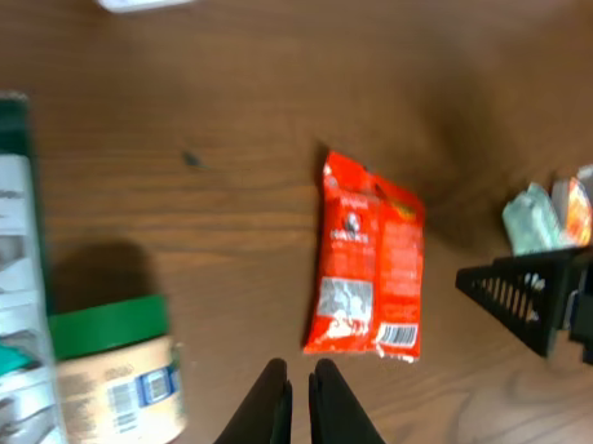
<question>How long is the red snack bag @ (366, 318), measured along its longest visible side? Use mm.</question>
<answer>That's around 156 millimetres.</answer>
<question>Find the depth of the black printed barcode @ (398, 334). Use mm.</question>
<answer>It's 356 millimetres away.</answer>
